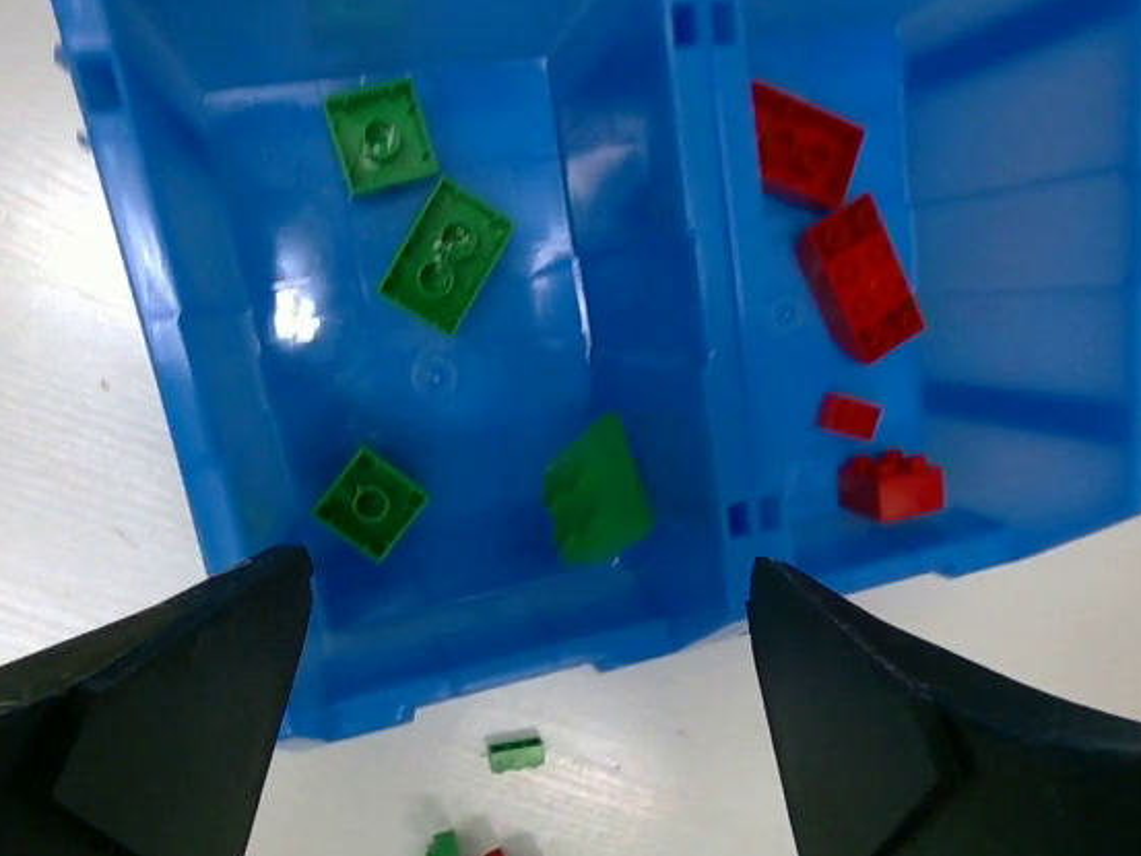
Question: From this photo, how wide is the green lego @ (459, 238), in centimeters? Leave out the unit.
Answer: 3.0

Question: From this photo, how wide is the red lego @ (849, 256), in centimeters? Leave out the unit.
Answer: 3.5

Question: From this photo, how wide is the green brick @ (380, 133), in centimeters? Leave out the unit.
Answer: 3.1

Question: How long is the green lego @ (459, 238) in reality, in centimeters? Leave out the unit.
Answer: 4.6

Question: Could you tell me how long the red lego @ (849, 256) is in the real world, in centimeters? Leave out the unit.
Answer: 6.1

